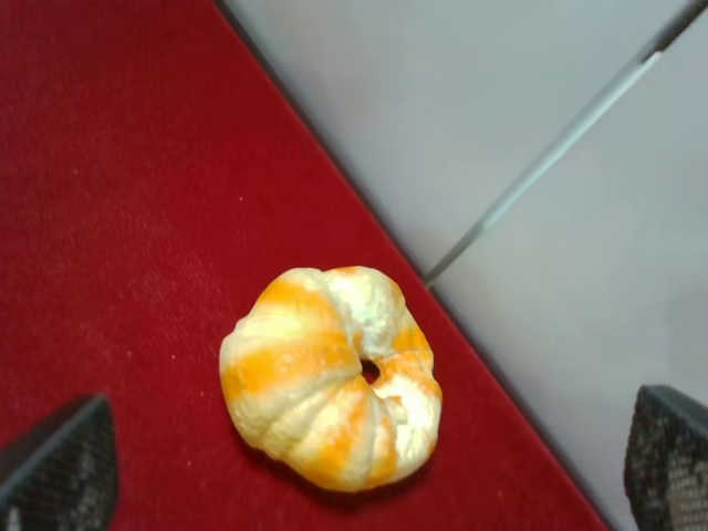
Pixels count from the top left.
Question: How do the point at x=651, y=91 and the point at x=145, y=124 compare, which is closer to the camera? Answer in a sentence.
Answer: The point at x=651, y=91 is closest.

Question: How do the point at x=120, y=508 and the point at x=686, y=430 compare, which is closer to the camera? Answer in a sentence.
Answer: The point at x=686, y=430 is closest.

Question: How do the point at x=499, y=314 and the point at x=269, y=344 compare, which is closer to the camera? Answer in a sentence.
Answer: The point at x=269, y=344 is closest.

Question: What distance separates the point at x=585, y=145 from the camera? Answer in a sentence.
Answer: I'd say 25.9 cm.

